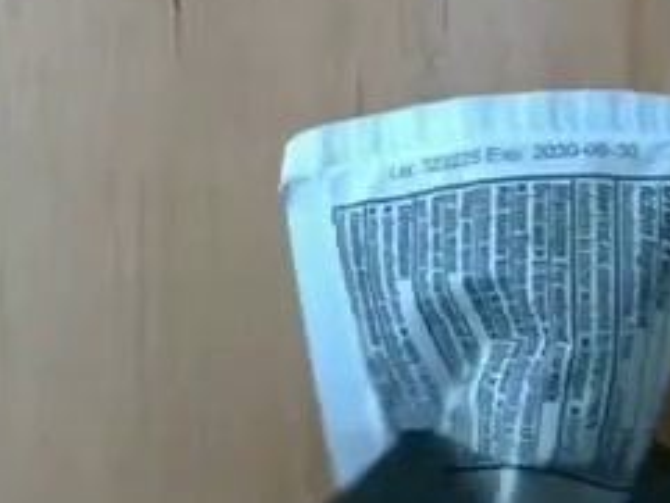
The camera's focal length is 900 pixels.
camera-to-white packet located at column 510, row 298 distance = 81 millimetres
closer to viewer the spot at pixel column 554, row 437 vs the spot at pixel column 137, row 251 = the spot at pixel column 554, row 437
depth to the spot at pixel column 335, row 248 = 88 millimetres
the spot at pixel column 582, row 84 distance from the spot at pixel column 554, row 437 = 38 millimetres
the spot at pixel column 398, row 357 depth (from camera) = 86 millimetres
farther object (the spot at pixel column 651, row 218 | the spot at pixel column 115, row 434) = the spot at pixel column 115, row 434
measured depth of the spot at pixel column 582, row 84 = 95 millimetres
